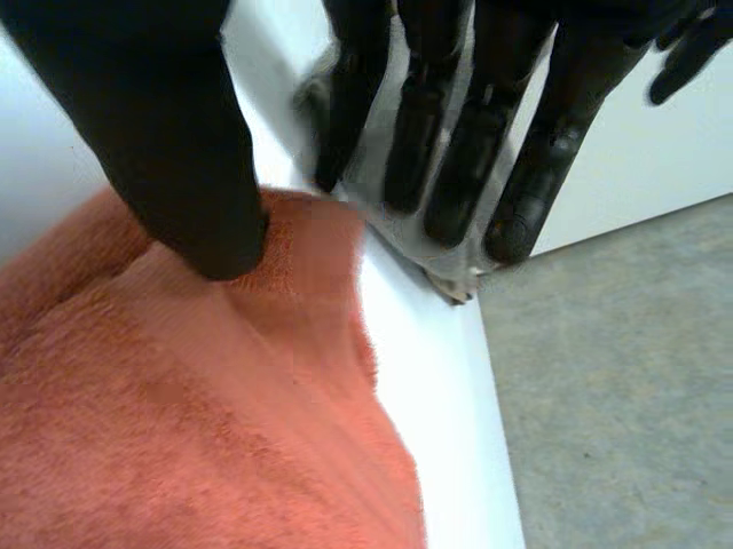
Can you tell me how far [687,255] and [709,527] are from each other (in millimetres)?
388

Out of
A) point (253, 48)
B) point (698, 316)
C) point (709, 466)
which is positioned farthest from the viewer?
point (698, 316)

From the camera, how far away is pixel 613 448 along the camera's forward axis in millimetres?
576

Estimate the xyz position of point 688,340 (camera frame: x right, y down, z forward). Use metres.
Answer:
(0.448, 0.096, 0.614)

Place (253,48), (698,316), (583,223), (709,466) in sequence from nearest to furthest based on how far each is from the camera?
1. (253,48)
2. (709,466)
3. (698,316)
4. (583,223)

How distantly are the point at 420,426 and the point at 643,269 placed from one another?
0.558m

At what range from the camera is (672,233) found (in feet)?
2.382

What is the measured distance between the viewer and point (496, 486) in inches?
19.93

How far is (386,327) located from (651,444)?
43.8 centimetres

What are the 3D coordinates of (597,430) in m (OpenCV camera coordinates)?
(0.314, 0.214, 0.599)

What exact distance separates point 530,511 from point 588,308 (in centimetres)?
32.2

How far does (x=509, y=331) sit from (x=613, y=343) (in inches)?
6.25

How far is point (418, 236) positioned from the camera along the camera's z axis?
1.305 feet

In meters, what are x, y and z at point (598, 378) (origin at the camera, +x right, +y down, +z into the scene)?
(0.338, 0.154, 0.642)

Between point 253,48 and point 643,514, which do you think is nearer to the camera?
point 253,48

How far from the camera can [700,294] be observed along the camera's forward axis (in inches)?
25.41

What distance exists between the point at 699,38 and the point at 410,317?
0.275 metres

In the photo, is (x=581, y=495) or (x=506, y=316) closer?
(x=581, y=495)

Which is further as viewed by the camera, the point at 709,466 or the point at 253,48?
the point at 709,466

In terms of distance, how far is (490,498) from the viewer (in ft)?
1.534

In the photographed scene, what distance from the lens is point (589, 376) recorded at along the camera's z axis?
0.648 metres

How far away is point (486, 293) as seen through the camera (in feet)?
2.748

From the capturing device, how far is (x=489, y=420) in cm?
59.0
